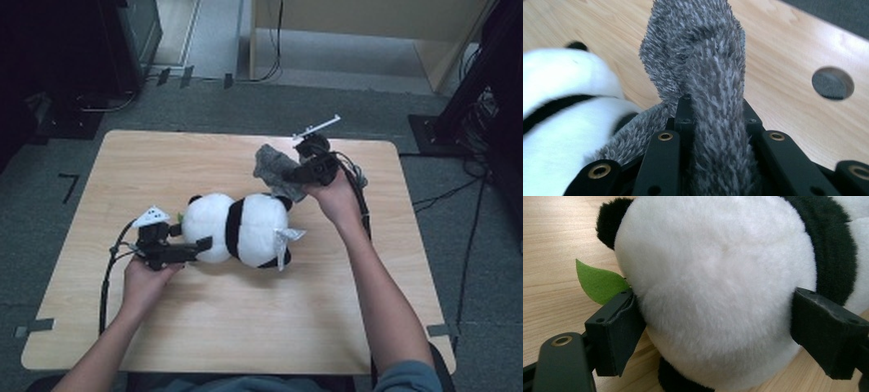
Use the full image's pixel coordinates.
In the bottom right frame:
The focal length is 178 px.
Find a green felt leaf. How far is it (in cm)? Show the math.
Position in the image: (598, 283)
Edge pixels: (593, 300), (604, 269)
Apparent span = sqrt((604 - 593)^2 + (300 - 269)^2) = 33 px
Actual span ≈ 2.1 cm
Distance from the camera = focal length * actual span / apparent span = 178 * 2.1 / 33 = 11.3 cm
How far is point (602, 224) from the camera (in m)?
0.10
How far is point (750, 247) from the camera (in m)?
0.08
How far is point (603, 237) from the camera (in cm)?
10.9
